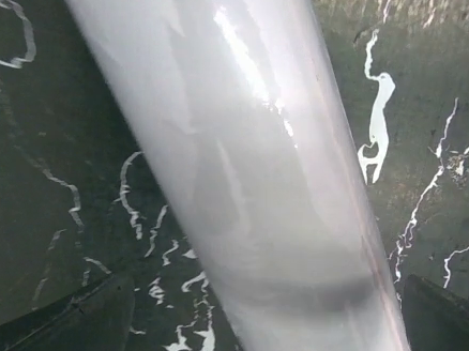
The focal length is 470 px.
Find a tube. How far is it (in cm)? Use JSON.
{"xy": [203, 37], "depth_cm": 10.8}
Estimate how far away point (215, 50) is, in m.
0.11
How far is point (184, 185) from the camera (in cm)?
13.0
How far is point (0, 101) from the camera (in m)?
0.17
